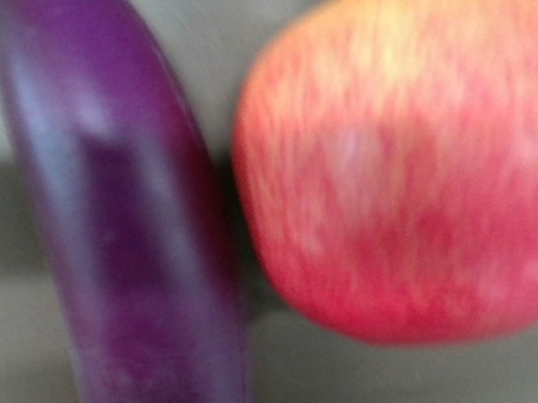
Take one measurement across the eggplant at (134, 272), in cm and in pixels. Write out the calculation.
True span ≈ 3.7 cm
Endpoints: (58, 290), (234, 251)
Apparent span = √((234 - 58)² + (290 - 251)²) = 180 px
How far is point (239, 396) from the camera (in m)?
0.124
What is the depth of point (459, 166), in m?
0.088
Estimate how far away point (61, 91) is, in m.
0.097
